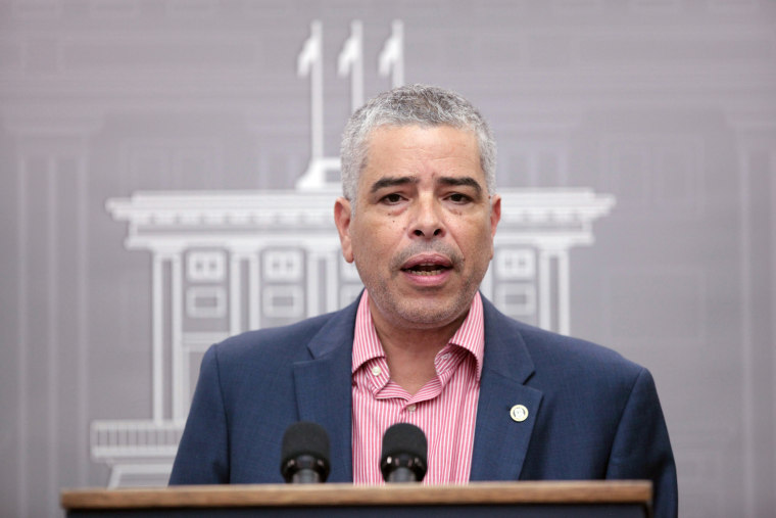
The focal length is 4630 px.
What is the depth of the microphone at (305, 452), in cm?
421.0
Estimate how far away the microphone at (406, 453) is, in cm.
421.0
